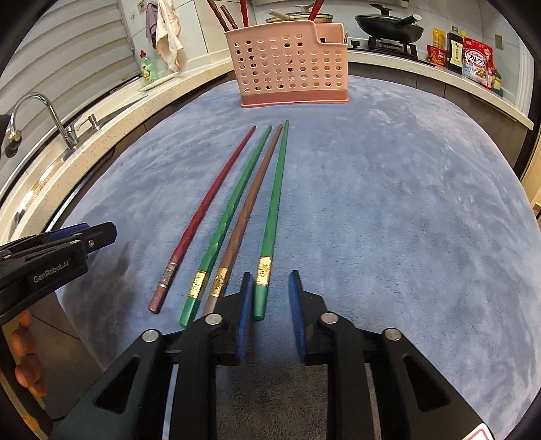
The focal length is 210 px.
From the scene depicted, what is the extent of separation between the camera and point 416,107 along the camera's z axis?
0.270 meters

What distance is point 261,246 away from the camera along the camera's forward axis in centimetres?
14.3

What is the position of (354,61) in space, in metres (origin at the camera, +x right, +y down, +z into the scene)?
(0.283, -0.566, 0.505)

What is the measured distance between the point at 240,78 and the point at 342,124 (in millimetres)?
184

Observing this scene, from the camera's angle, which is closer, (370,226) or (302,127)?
(370,226)

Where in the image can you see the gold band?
(263,271)

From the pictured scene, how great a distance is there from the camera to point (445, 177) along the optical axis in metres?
0.158

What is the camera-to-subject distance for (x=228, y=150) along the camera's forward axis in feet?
0.752

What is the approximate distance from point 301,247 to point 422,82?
2.623ft

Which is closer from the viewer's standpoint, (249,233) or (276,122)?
(249,233)

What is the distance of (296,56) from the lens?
0.233 meters

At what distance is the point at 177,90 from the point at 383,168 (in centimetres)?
54.5

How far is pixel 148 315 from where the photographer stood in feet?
0.394

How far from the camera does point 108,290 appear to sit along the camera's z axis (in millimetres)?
135

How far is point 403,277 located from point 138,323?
0.601ft

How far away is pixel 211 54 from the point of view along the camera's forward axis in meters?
0.637

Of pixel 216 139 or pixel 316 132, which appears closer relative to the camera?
pixel 316 132

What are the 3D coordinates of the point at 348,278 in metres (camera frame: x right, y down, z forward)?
(0.047, 0.031, 0.120)
